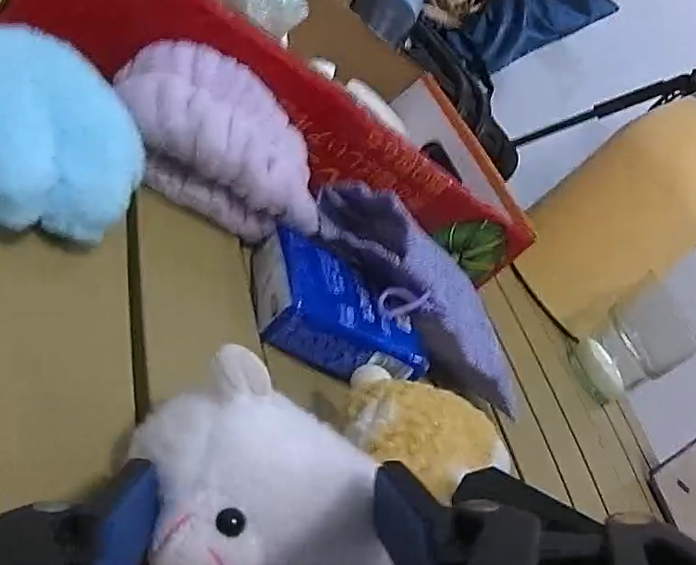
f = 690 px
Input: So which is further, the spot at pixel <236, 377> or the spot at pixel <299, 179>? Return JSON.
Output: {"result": "spot at pixel <299, 179>"}
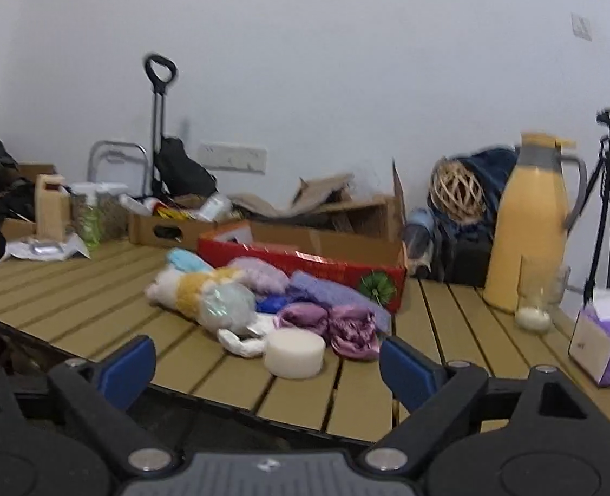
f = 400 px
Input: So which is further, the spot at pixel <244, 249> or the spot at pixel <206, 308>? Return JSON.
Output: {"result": "spot at pixel <244, 249>"}
